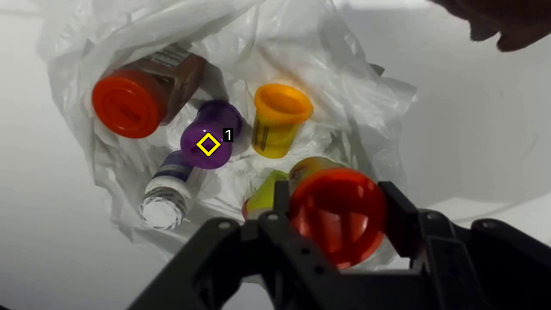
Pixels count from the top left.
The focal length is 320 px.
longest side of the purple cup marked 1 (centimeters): 7.0
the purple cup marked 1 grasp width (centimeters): 4.0
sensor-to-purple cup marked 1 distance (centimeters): 27.0
